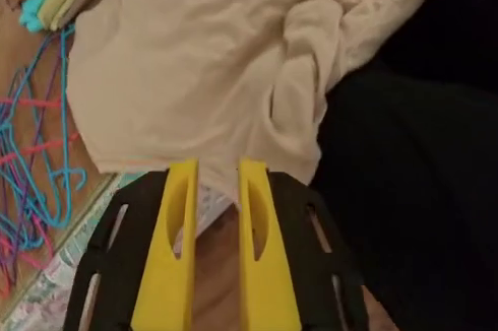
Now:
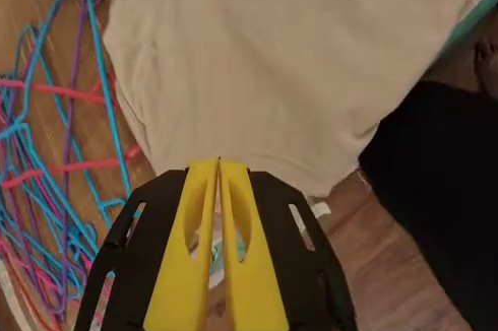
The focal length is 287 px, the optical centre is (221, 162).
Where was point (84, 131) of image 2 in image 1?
[49, 130]
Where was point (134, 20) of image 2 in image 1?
[84, 56]
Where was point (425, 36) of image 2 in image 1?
[224, 36]
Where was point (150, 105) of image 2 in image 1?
[85, 103]
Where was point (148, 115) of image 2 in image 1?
[83, 109]
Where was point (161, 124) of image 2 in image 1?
[89, 113]
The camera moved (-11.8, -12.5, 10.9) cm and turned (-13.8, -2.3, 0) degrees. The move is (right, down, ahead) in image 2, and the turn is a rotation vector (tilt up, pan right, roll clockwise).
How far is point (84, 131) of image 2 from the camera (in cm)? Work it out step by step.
Same point in image 1: (49, 130)
Lens distortion: too large to triangulate
Depth ≈ 32.4 cm
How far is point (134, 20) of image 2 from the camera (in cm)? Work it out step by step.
Same point in image 1: (84, 56)
Lens distortion: too large to triangulate
Depth ≈ 26.5 cm
